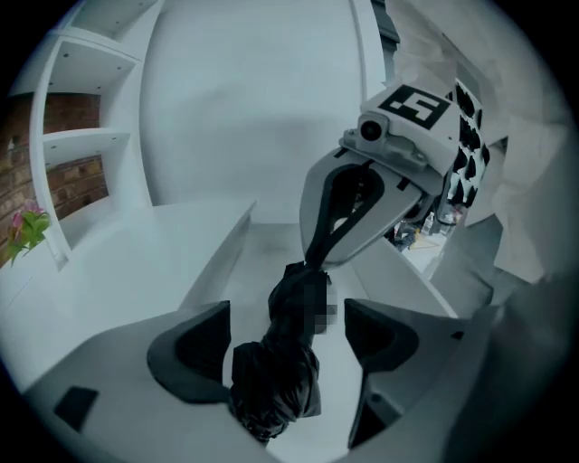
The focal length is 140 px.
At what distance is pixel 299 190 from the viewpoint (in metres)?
0.532

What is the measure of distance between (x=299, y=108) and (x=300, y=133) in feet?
0.318

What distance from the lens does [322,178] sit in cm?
12.8

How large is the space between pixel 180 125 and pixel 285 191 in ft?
1.727

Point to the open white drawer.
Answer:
[217,259]

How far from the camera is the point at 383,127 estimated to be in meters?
0.100

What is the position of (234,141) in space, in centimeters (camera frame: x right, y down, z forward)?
(-20.9, -33.9, 43.8)

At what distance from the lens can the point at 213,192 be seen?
0.520m

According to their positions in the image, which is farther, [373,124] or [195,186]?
[195,186]

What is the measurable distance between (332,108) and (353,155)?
47.2cm

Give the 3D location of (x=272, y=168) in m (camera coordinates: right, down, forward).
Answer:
(-0.068, -0.242, 0.495)

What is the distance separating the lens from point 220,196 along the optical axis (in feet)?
1.736

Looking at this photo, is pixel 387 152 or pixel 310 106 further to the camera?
pixel 310 106

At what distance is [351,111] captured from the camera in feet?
1.298

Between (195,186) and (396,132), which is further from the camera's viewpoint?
(195,186)

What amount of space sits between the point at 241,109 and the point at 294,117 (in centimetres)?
19.8

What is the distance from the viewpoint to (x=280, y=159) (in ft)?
1.577

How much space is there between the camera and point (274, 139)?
44.6 cm
